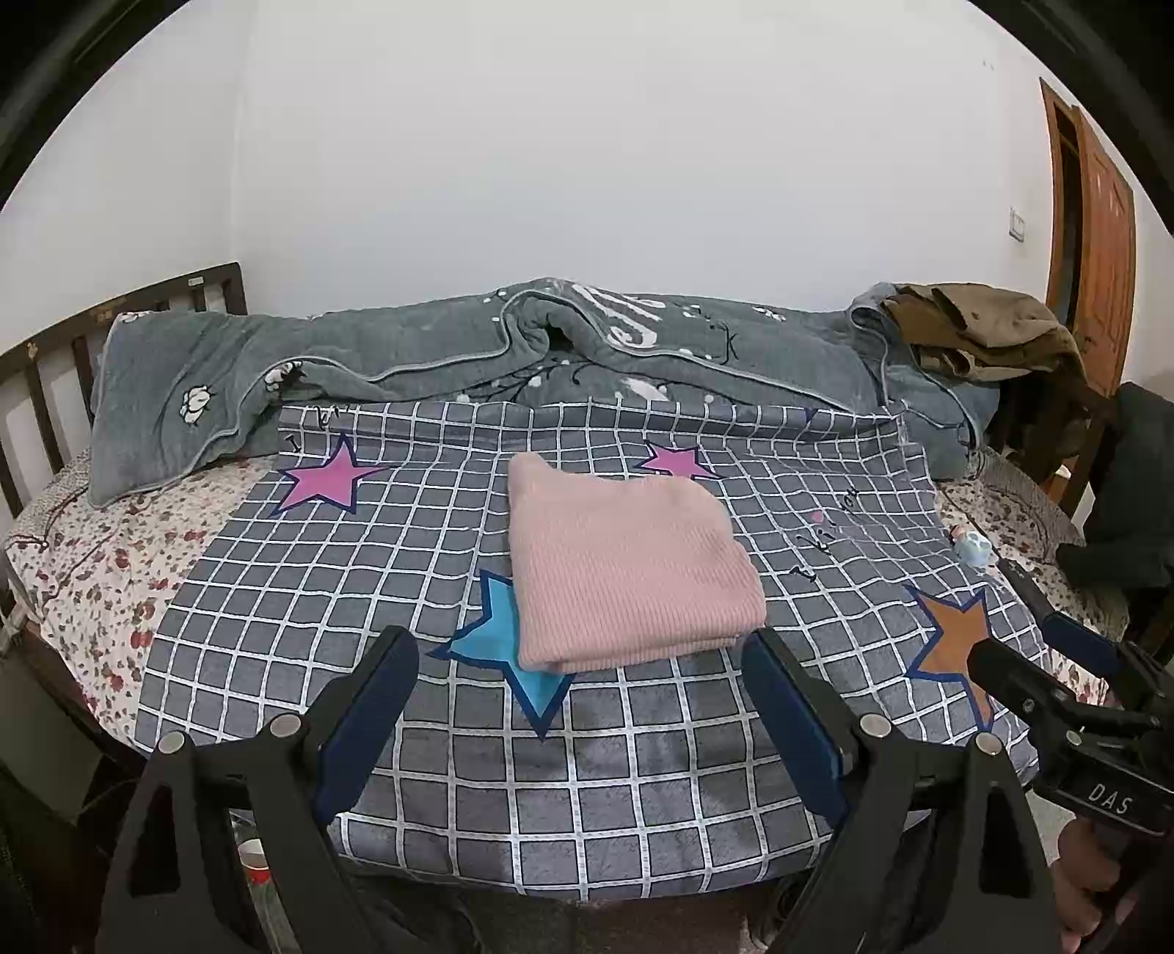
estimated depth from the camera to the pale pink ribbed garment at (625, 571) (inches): 14.2
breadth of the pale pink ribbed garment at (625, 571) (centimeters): 19.1
